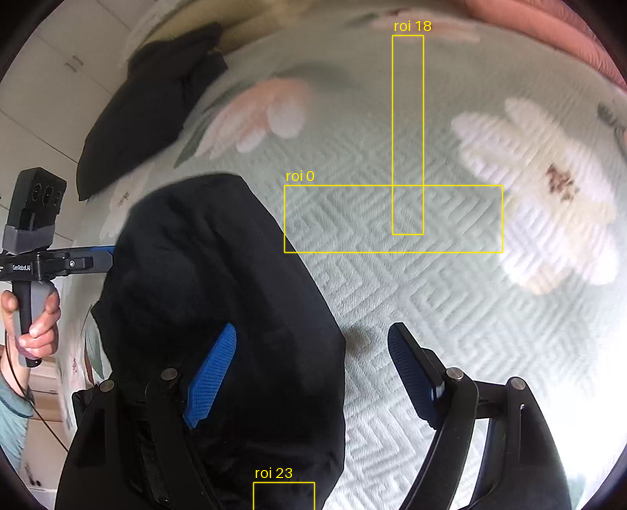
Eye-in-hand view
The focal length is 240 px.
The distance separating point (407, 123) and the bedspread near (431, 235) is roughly 0.11 m.
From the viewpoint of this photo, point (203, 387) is 0.07 m away.
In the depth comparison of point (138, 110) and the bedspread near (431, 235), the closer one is the bedspread near (431, 235).
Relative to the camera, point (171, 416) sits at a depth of 0.05 m.
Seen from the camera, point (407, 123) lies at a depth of 0.18 m.
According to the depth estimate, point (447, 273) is 0.14 m from the camera.
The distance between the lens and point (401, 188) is 0.16 m.
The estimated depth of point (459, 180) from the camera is 0.15 m.
